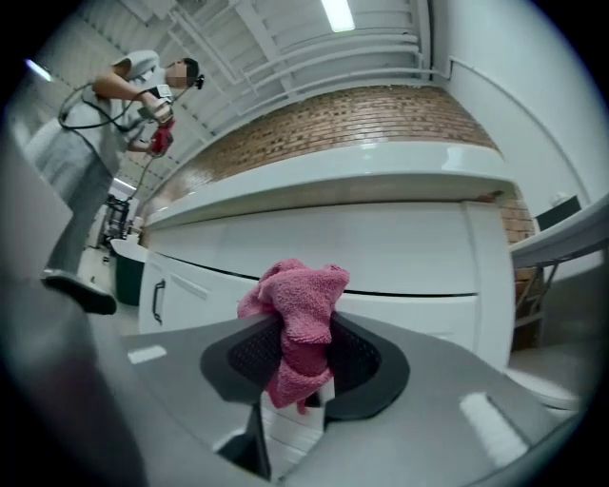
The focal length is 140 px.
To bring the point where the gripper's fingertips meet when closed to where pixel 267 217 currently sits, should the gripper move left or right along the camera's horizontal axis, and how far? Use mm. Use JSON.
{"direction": "left", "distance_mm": 46}

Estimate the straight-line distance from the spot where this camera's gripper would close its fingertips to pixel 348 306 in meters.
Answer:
0.048

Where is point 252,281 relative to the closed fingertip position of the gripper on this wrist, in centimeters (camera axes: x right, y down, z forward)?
(-6.0, -0.3, 6.5)

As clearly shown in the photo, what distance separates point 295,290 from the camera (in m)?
0.085

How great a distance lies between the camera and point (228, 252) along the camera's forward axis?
208 millimetres

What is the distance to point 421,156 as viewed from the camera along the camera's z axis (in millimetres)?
98

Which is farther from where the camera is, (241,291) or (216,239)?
(216,239)

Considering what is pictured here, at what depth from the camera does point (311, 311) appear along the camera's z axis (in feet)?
0.275

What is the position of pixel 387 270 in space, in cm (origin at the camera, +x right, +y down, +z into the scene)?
(7.5, 2.7, 11.9)

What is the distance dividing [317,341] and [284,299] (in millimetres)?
34

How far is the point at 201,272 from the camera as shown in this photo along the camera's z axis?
22.4cm

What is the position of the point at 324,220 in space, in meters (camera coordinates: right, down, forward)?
(0.022, -0.024, 0.160)

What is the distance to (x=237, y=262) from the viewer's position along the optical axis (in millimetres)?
194

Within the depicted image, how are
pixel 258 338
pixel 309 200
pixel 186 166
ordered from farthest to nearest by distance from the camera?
pixel 186 166 > pixel 309 200 > pixel 258 338

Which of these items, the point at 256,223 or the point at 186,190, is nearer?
the point at 256,223

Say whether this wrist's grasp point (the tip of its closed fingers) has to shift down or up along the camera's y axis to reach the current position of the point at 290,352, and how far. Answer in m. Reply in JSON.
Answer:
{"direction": "down", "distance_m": 0.021}

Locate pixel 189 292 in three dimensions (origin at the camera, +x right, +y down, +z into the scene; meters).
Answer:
(-0.228, 0.101, 0.229)

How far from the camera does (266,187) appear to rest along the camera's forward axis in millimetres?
156

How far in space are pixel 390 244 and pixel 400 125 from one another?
1.094 m

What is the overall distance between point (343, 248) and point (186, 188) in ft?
8.406

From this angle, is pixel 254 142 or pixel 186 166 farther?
pixel 186 166

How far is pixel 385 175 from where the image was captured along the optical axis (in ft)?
0.358

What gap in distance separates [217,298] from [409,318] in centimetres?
24.1

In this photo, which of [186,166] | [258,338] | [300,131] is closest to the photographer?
[258,338]

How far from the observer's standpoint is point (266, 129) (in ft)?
4.067

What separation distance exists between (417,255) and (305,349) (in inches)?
4.76

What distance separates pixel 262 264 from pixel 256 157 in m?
1.276
